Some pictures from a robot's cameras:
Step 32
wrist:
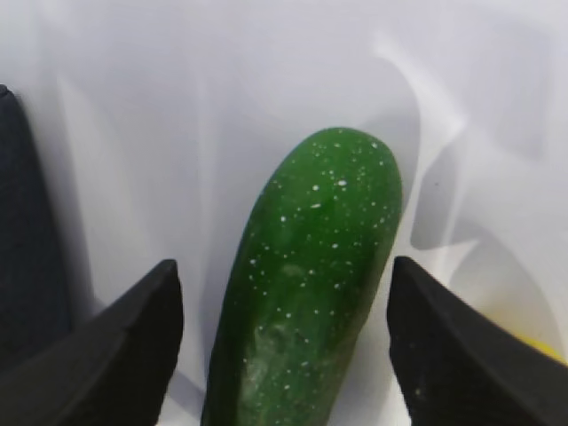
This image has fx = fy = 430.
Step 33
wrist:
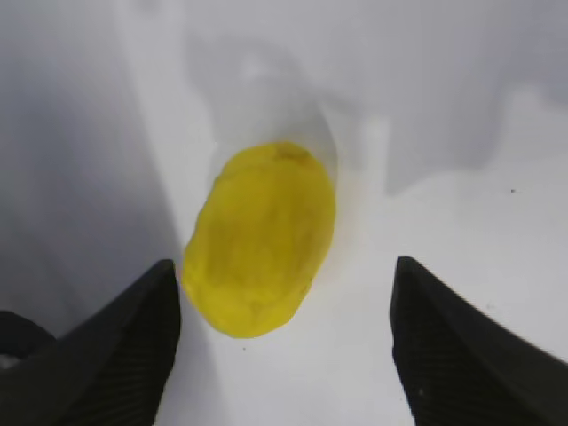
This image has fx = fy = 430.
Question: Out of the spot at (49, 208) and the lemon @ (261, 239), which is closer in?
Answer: the lemon @ (261, 239)

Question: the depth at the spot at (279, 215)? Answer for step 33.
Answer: about 138 millimeters

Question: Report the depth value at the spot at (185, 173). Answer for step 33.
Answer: about 188 millimeters

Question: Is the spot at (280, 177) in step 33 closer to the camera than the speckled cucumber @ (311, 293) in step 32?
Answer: no

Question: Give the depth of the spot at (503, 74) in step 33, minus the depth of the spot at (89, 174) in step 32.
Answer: -67 millimeters

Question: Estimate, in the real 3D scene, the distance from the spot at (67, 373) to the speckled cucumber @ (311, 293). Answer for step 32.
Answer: about 62 millimeters

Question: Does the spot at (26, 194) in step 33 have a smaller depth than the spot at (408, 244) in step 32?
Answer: no

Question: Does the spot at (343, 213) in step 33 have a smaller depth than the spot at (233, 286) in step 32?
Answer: no

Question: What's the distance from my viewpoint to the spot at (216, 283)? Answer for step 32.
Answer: about 184 millimeters

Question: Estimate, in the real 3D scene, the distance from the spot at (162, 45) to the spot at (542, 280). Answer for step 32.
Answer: about 152 millimeters

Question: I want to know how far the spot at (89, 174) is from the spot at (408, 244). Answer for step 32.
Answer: about 150 millimeters

